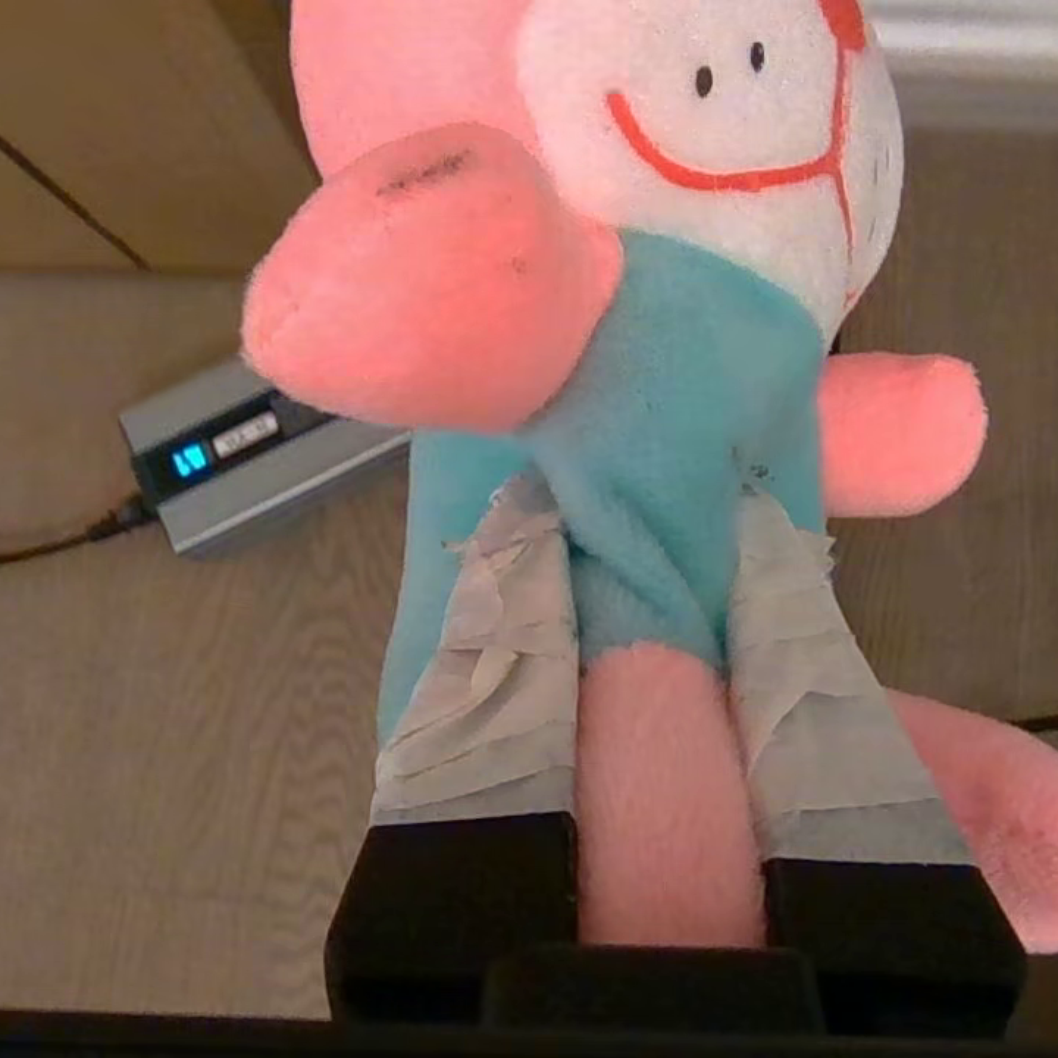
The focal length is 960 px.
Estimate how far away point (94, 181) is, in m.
0.54
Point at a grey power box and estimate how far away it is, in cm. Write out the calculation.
Location: (244, 453)
Endpoints: (224, 363), (299, 508)
Apparent size = √((299 - 224)² + (508 - 363)²) = 163 px
Actual size ≈ 10.6 cm
Distance = focal length · actual size / apparent size = 960 · 10.6 / 163 = 62.4 cm
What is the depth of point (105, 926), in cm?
63.7
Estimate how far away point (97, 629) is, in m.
0.66
